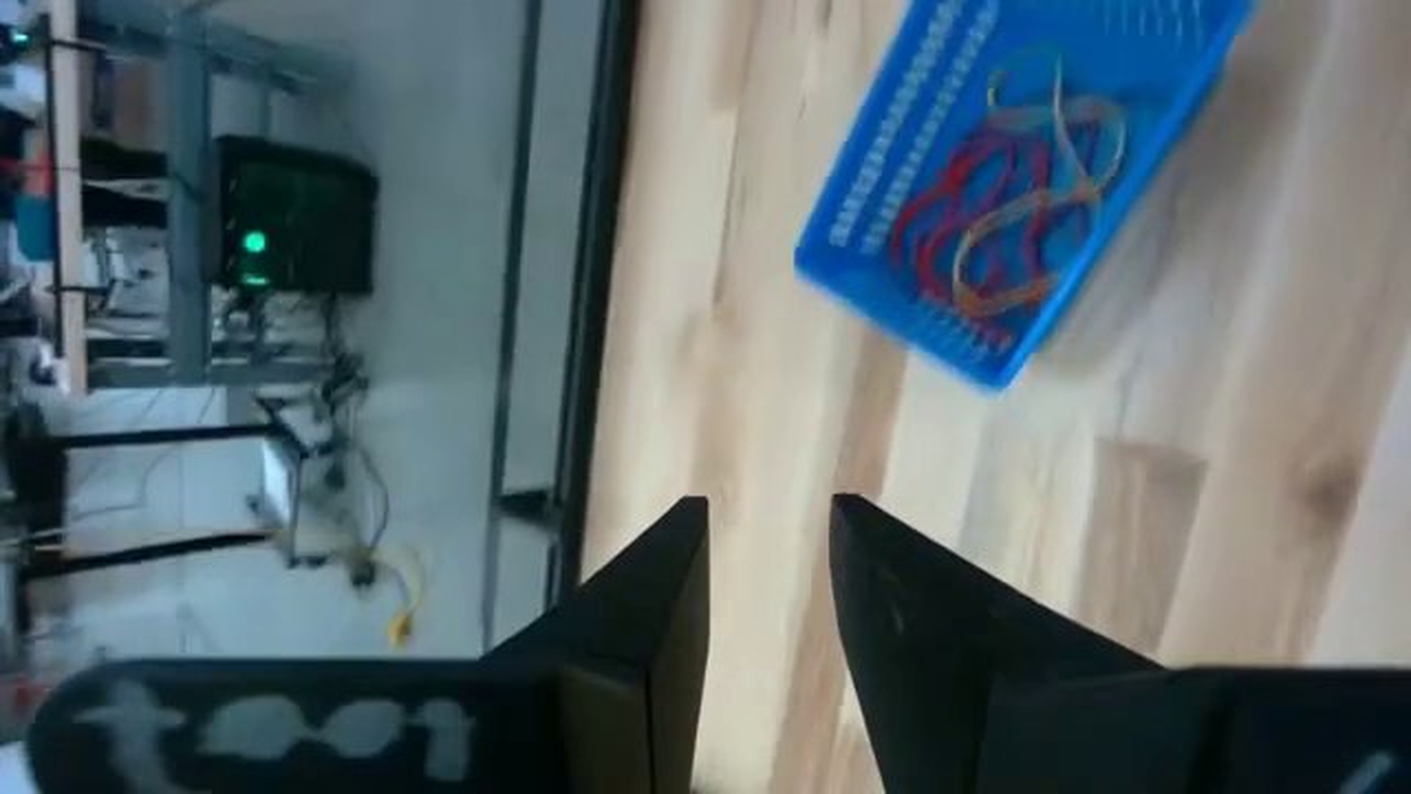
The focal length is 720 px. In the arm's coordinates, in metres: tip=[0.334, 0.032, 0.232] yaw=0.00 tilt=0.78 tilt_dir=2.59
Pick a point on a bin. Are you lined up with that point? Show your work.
Bin: at (882, 201)
Spot straight below the gripper: (1112, 461)
Offset right in the picture ≈ -0.088 m
Offset up in the picture ≈ 0.120 m
Picture right, in the arm's axes = (cos(yaw), sin(yaw)) = (cos(0.00), sin(0.00)) = (1.000, 0.000)
Picture up, in the arm's axes = (-sin(yaw), cos(yaw)) = (0.000, 1.000)
Move = offset right × picture right + offset up × picture up = -0.088 × (1.000, 0.000) + 0.120 × (0.000, 1.000) = (-0.088, 0.120) m
Goal = tip + move = (0.334, 0.032) + (-0.088, 0.120) = (0.246, 0.152) m
Length of the move = √((-0.088)² + 0.120²) = 0.149 m
Lined up (within 0.02 m)? 0.149 ≥ 0.02, so no
